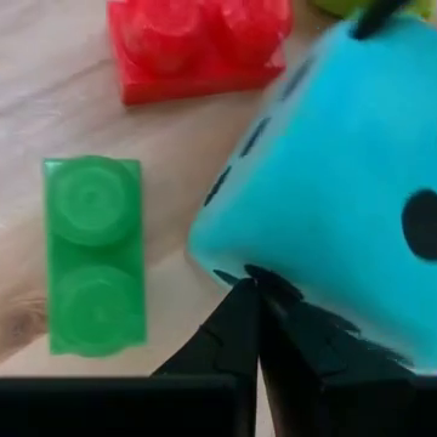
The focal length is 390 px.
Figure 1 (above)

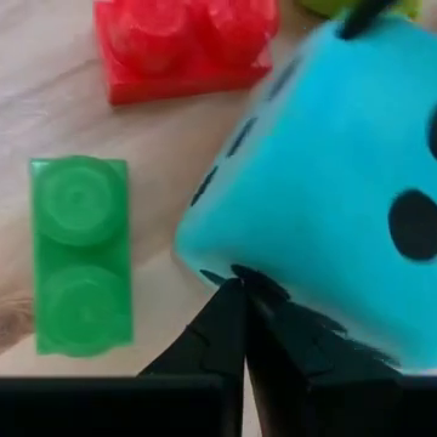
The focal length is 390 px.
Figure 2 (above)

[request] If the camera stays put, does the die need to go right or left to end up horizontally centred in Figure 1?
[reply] left
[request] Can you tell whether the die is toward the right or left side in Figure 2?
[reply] right
